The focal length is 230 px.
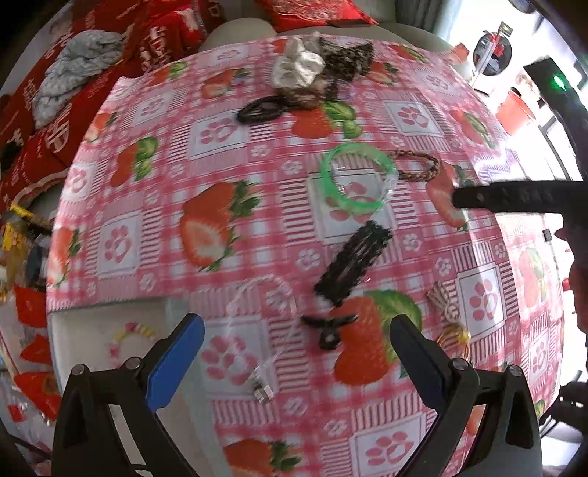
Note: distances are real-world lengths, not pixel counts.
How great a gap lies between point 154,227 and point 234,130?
0.468 feet

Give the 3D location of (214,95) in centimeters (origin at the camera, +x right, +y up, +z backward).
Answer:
(-12.0, 22.6, -25.8)

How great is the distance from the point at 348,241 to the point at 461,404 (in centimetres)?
15.7

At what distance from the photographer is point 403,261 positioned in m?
0.188

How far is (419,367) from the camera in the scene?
0.073 m

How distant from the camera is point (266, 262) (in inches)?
7.48

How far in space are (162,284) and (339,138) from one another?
237 millimetres

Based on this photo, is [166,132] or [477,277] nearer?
[477,277]

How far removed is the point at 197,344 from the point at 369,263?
143 millimetres

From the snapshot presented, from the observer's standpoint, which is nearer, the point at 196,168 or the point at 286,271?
the point at 286,271

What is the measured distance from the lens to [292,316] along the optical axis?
178 mm

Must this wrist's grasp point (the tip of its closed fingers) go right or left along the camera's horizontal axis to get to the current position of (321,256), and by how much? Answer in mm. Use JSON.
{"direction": "right", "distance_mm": 21}

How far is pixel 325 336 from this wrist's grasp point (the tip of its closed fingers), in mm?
55

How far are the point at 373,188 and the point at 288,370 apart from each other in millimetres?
184

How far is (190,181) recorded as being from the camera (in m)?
0.215

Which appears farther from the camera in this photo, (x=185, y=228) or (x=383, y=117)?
(x=383, y=117)

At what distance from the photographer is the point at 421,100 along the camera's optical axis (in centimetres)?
25.2

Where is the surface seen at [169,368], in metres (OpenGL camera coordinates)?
(-0.050, -0.046, -0.069)

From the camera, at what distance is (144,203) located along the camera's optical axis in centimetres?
21.0

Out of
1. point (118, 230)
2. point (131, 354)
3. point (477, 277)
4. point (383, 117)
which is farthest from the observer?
point (383, 117)

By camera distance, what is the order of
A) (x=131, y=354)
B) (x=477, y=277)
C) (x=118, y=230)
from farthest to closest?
(x=118, y=230) → (x=477, y=277) → (x=131, y=354)

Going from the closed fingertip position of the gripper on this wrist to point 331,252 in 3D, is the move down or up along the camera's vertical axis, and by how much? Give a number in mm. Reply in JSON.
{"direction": "up", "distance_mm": 33}

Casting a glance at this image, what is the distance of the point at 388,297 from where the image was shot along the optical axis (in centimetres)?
18.0

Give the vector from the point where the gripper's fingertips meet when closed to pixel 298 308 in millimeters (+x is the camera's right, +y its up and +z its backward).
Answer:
(2, -12, -49)

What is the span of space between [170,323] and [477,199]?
0.256 meters

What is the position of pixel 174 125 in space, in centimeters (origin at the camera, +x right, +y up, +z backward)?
(-16.8, 17.3, -24.4)

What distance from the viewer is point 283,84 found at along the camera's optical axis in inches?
9.34
